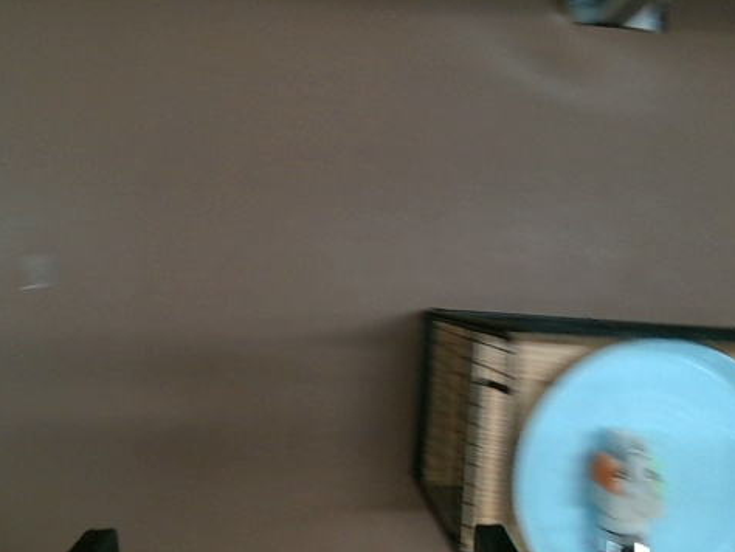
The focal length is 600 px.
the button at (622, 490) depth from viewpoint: 38.5cm.
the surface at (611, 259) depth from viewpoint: 56.5cm.
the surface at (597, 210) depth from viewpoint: 56.4cm.
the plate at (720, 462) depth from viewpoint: 40.4cm.
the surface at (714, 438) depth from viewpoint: 40.3cm.
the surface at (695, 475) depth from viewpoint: 40.3cm.
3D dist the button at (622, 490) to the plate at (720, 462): 7.5cm.
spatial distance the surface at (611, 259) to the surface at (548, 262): 6.0cm.
